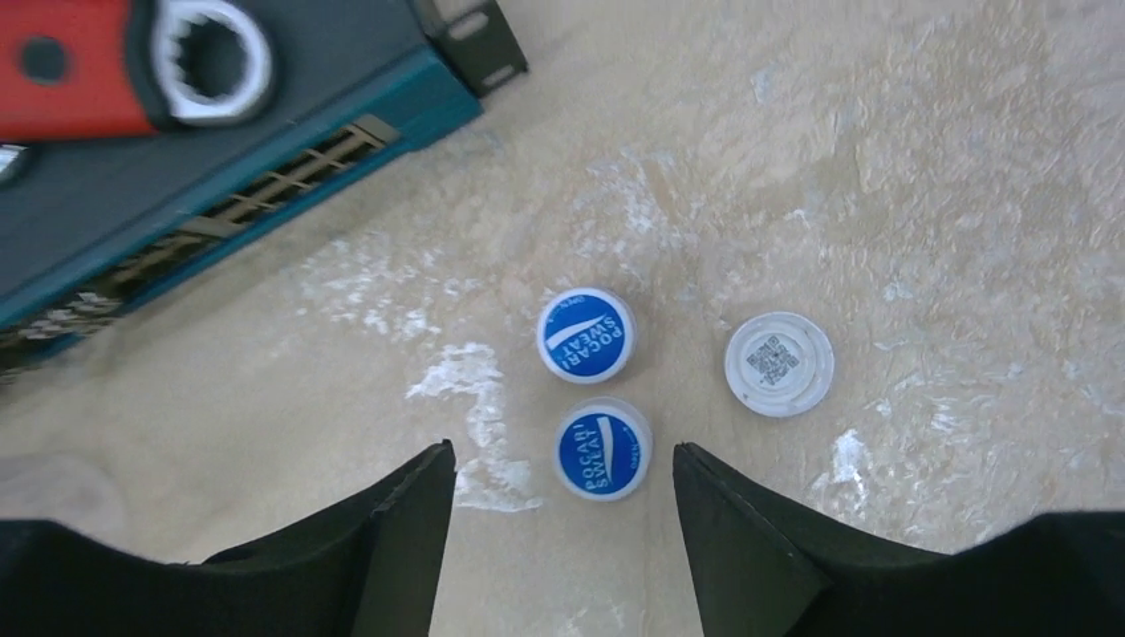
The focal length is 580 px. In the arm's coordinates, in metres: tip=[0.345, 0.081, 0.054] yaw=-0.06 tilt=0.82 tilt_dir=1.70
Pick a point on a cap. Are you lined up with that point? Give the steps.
Cap: at (779, 351)
Going straight down, the gripper lands at: (580, 451)
Offset right in the image: about 0.058 m
Offset up in the image: about 0.029 m
Image right, in the arm's axes = (cos(yaw), sin(yaw)) = (cos(-0.06), sin(-0.06)) = (0.998, -0.060)
Image up, in the arm's axes = (-sin(yaw), cos(yaw)) = (0.060, 0.998)
Move = offset right * image right + offset up * image up = 0.058 * (0.998, -0.060) + 0.029 * (0.060, 0.998) = (0.060, 0.025) m
New position = tip + move = (0.345, 0.081) + (0.060, 0.025) = (0.405, 0.106) m
Length of the move = sqrt(0.060^2 + 0.025^2) = 0.065 m
Lined up (within 0.02 m)? 0.065 >= 0.02, so no
